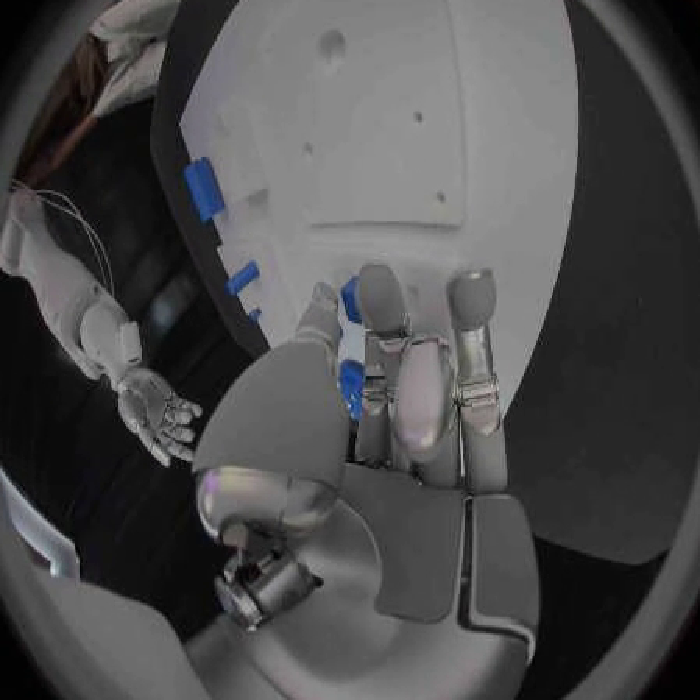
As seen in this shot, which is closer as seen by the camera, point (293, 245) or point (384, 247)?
point (384, 247)

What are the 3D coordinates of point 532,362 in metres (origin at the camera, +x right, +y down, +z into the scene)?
(0.118, 0.007, 0.108)

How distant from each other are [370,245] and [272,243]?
12.0 cm

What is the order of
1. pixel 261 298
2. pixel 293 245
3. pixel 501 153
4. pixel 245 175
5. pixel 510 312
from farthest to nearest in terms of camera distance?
pixel 261 298 → pixel 293 245 → pixel 245 175 → pixel 510 312 → pixel 501 153

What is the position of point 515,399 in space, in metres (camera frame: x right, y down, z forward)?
(0.127, 0.031, 0.133)

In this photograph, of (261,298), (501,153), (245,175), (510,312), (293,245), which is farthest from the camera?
(261,298)

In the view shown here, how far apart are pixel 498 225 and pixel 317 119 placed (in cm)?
10.4

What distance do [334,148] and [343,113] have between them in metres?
0.02

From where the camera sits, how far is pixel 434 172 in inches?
3.02

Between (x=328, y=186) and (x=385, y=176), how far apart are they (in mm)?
39

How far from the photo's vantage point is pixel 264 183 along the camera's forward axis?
148 millimetres

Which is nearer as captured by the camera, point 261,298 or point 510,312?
point 510,312

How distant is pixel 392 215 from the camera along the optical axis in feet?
0.33

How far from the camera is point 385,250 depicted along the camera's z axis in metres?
0.12

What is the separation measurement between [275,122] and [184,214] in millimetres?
412

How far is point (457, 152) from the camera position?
6.6 cm

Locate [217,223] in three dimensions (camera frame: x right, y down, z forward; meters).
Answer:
(-0.192, -0.145, 0.253)

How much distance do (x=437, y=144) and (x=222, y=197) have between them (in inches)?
9.63

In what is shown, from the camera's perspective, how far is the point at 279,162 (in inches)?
5.13

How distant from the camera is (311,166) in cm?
11.1

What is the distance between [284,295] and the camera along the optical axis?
231mm

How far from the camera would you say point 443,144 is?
0.07 meters

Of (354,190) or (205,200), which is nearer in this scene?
(354,190)
